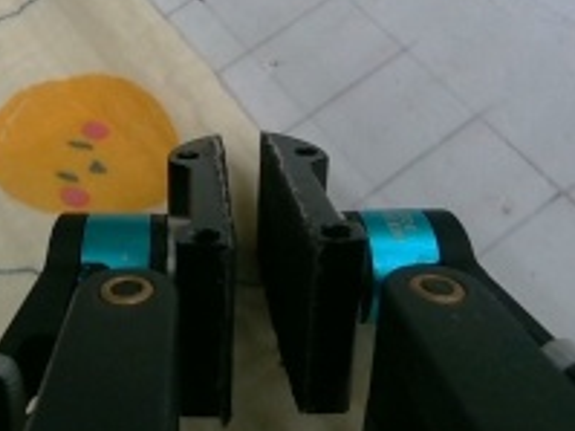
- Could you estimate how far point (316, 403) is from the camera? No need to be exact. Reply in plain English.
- The depth of point (316, 403) is 8 cm.
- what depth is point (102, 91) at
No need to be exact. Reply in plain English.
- The depth at point (102, 91) is 12 cm.
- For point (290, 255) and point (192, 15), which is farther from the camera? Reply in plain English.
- Of the pair point (290, 255) and point (192, 15), the one farther out is point (192, 15).
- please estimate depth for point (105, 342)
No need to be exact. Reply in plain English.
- The image puts point (105, 342) at a depth of 6 cm.
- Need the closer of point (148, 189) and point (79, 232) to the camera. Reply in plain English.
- Checking point (148, 189) against point (79, 232), the one with less depth is point (79, 232).
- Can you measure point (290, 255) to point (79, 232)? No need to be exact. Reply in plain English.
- Taking depth into account, point (290, 255) and point (79, 232) are 3 cm apart.
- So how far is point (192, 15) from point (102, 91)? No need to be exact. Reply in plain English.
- Taking depth into account, point (192, 15) and point (102, 91) are 3 cm apart.
